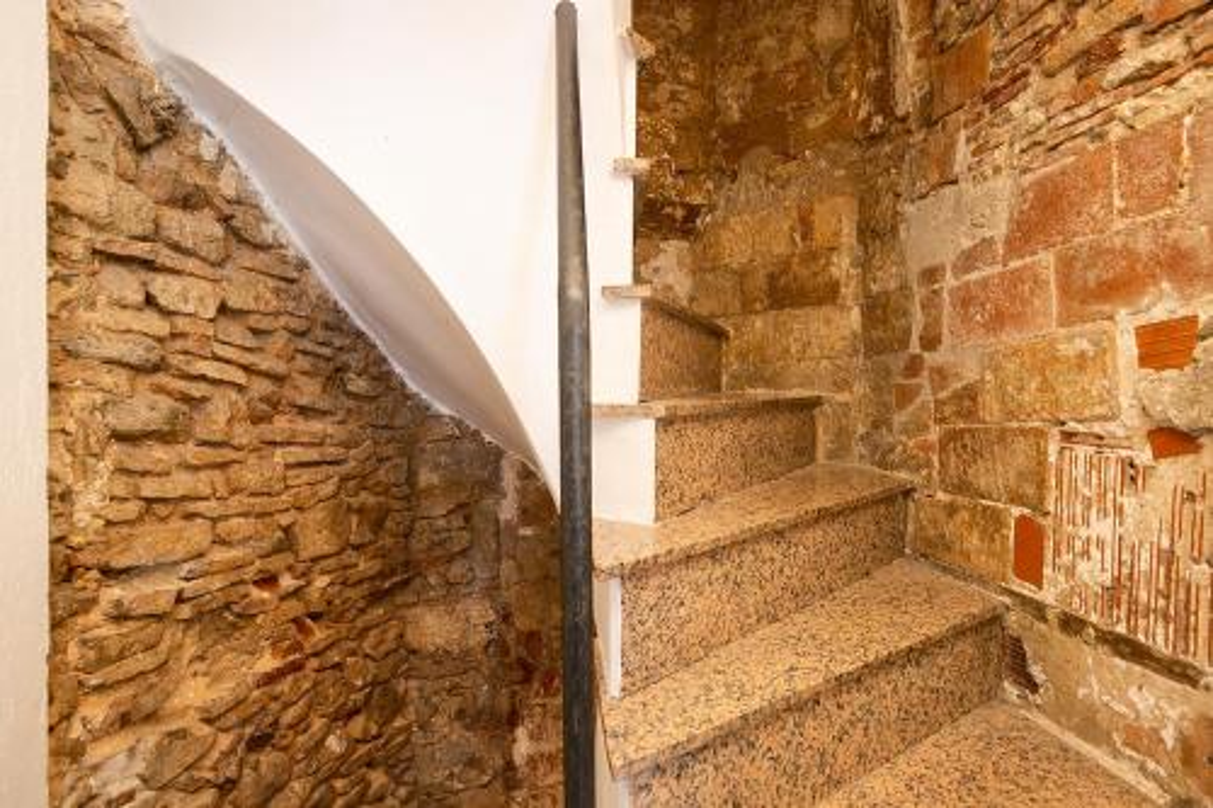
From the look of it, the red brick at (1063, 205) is 4.6 feet from the camera.
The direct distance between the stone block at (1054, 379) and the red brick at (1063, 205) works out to 1.1 feet.
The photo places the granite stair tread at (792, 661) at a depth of 4.1 feet.
